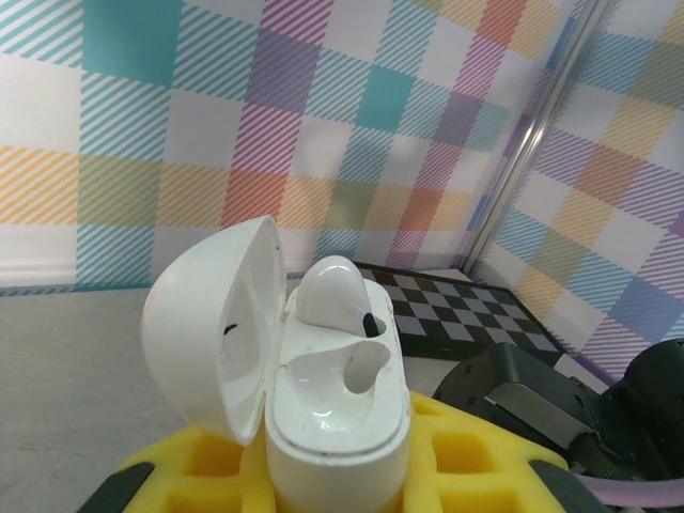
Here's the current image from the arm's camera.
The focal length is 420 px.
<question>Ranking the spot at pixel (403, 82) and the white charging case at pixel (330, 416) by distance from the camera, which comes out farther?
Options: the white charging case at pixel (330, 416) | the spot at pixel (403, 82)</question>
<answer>the spot at pixel (403, 82)</answer>
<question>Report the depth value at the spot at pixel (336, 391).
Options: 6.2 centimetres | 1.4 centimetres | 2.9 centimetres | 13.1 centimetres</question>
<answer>6.2 centimetres</answer>
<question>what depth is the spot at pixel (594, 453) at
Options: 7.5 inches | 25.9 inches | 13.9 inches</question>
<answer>7.5 inches</answer>
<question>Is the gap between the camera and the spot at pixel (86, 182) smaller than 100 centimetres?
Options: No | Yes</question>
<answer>Yes</answer>
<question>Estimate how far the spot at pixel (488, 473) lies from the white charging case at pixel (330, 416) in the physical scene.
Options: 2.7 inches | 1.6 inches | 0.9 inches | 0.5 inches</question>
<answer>0.9 inches</answer>
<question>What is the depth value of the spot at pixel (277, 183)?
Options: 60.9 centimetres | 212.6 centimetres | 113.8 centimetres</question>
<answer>60.9 centimetres</answer>
